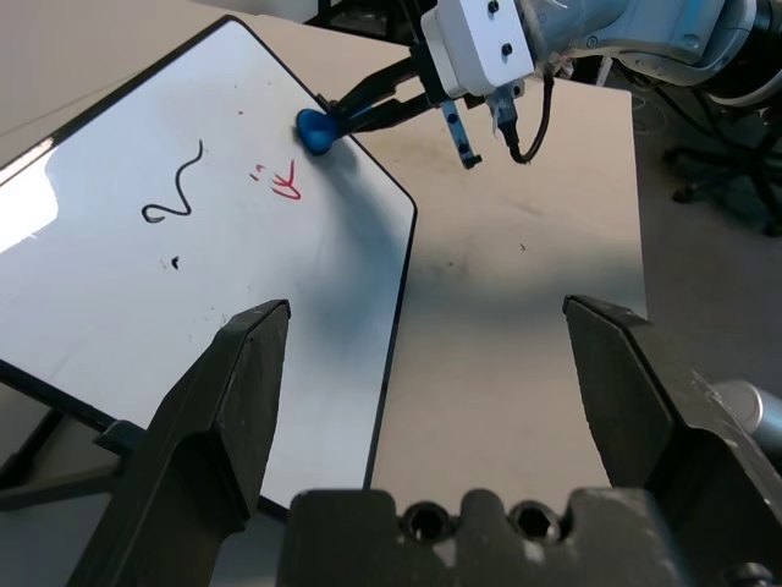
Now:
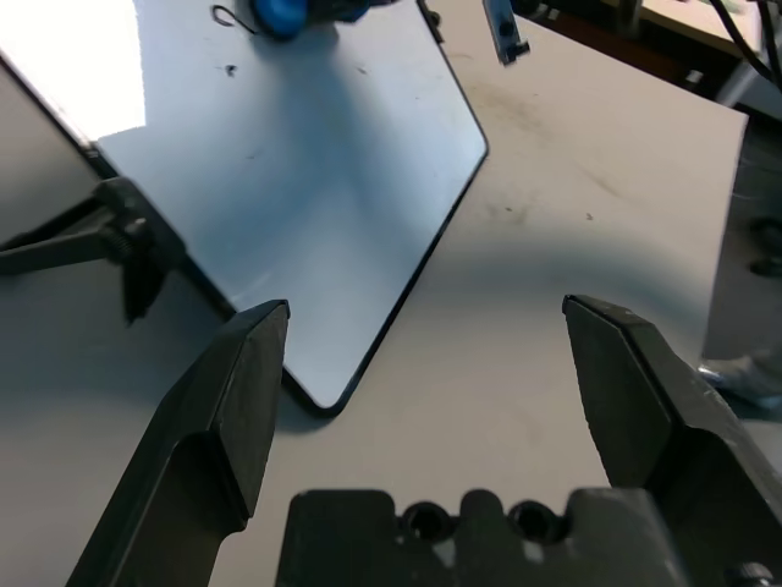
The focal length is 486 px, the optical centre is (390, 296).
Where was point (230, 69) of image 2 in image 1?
[175, 261]
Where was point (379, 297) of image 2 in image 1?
[363, 402]
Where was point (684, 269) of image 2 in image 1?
[617, 272]
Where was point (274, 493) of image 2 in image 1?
out of view
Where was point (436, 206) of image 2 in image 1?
[387, 287]
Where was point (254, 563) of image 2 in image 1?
out of view
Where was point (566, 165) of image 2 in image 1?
[489, 199]
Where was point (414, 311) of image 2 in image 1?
[396, 399]
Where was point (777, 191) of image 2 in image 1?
[677, 119]
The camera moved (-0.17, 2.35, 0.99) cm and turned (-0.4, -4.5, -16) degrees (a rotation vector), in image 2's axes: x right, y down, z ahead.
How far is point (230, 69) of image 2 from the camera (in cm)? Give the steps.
Match in image 1: (175, 261)
Lens distortion: small
Corrected for the turn = (175, 261) rotated by (0.4, 4.5, 16) degrees = (236, 208)
Parallax in y = 208 − 69 = 139 px
Pixels from centre = 208 − 296 = -88 px
Depth = (focal length × move down − pixels from centre × move ahead) ÷ parallax = (486 × 2.35 − (-88) × 0.99) ÷ 139 = (1142.1 − (-87.12)) ÷ 139 = 1229.22 ÷ 139 = 8.8 cm
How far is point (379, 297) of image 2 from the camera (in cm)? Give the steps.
Match in image 1: (363, 402)
Lens distortion: small
Corrected for the turn = (363, 402) rotated by (0.4, 4.5, 16) degrees = (373, 392)
Parallax in y = 392 − 297 = 95 px
Pixels from centre = 392 − 296 = 96 px
Depth = (focal length × move down − pixels from centre × move ahead) ÷ parallax = (486 × 2.35 − 96 × 0.99) ÷ 95 = (1142.1 − 95.04) ÷ 95 = 1047.06 ÷ 95 = 11.0 cm
